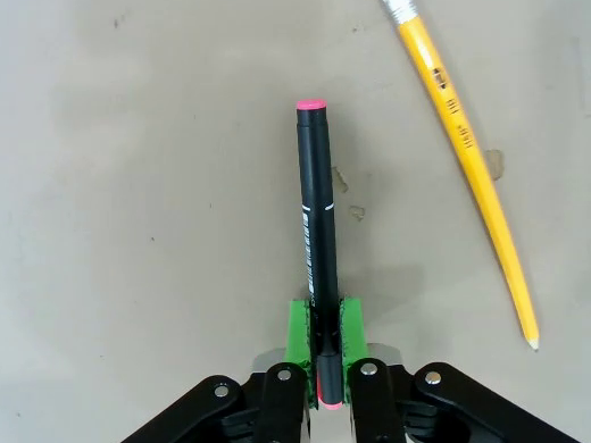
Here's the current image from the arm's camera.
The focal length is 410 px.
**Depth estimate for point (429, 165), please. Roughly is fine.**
The range from the camera to point (429, 165) is 14 cm.

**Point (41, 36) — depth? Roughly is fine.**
Point (41, 36) sits 12 cm from the camera.

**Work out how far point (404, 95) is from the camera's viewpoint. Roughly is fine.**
Along the camera's viewing axis, point (404, 95) is 13 cm out.

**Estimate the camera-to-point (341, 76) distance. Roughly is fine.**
Seen from the camera, point (341, 76) lies at a depth of 13 cm.

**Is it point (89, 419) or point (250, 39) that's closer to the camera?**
In the depth comparison of point (89, 419) and point (250, 39), the closer one is point (250, 39).

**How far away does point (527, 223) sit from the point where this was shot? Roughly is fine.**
In this image, the depth of point (527, 223) is roughly 15 cm.

